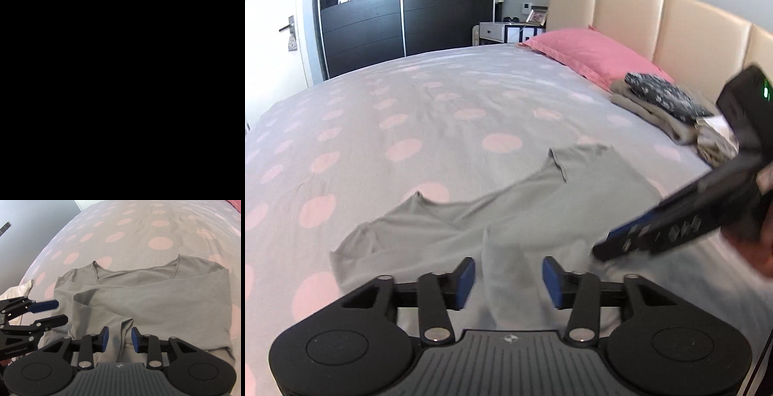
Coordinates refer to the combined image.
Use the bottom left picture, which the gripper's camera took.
1. Need to know how much deeper the point at x=105, y=231 is than the point at x=210, y=297. Answer in a sentence.
Relative to the camera, the point at x=105, y=231 is deeper than the point at x=210, y=297 by 28.0 centimeters.
2. What distance is the point at x=45, y=269 from the camera at? Answer in a sentence.
The range from the camera to the point at x=45, y=269 is 49.0 centimeters.
3. Tell which is farther away: the point at x=101, y=250 or the point at x=157, y=266. Answer in a sentence.
Seen from the camera, of the point at x=101, y=250 and the point at x=157, y=266 the further one is the point at x=101, y=250.
4. what depth is the point at x=211, y=238 at
Use a full sentence.
The camera's distance to the point at x=211, y=238 comes out to 26.5 centimeters.
5. Estimate the distance between the camera and the point at x=139, y=212. Answer in a sentence.
Along the camera's viewing axis, the point at x=139, y=212 is 50.0 centimeters out.
